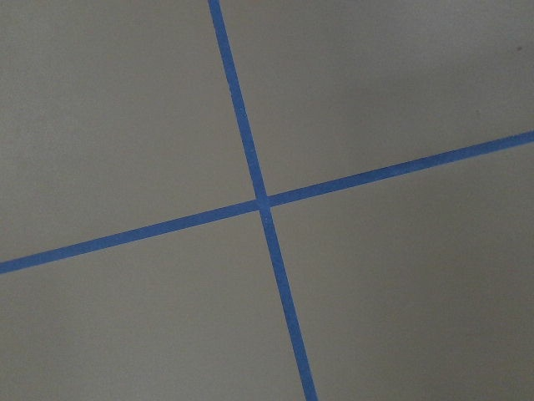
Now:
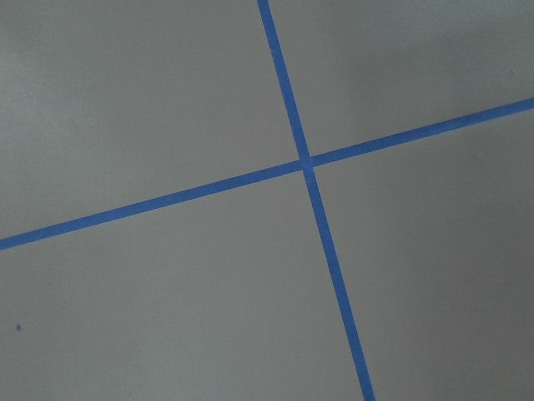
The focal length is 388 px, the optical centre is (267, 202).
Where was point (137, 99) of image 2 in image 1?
[87, 132]
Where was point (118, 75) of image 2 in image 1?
[67, 107]
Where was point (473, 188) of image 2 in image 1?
[437, 232]
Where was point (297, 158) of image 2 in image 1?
[254, 197]
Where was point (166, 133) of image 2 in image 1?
[116, 168]
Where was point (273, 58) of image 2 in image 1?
[230, 92]
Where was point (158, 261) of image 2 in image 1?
[103, 304]
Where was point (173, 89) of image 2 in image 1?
[125, 123]
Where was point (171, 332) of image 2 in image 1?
[115, 381]
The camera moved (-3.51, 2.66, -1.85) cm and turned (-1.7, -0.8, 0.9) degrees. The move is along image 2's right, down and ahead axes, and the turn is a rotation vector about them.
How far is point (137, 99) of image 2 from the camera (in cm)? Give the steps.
Match in image 1: (87, 132)
Lens distortion: small
Corrected for the turn = (87, 132) rotated by (1.7, 0.8, -0.9) degrees = (91, 123)
Parallax in x = 91 − 137 = -46 px
Pixels from centre = 91 − 267 = -176 px
Depth = (focal length × move right − pixels from centre × move ahead) ÷ parallax = (388 × (-3.51) − (-176) × (-1.85)) ÷ (-46) = (-1361.88 − 325.6) ÷ (-46) = -1687.48 ÷ (-46) = 36.7 cm
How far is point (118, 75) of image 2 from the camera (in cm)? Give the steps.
Match in image 1: (67, 107)
Lens distortion: small
Corrected for the turn = (67, 107) rotated by (1.7, 0.8, -0.9) degrees = (71, 99)
Parallax in x = 71 − 118 = -47 px
Pixels from centre = 71 − 267 = -196 px
Depth = (focal length × move right − pixels from centre × move ahead) ÷ parallax = (388 × (-3.51) − (-196) × (-1.85)) ÷ (-47) = (-1361.88 − 362.6) ÷ (-47) = -1724.48 ÷ (-47) = 36.7 cm
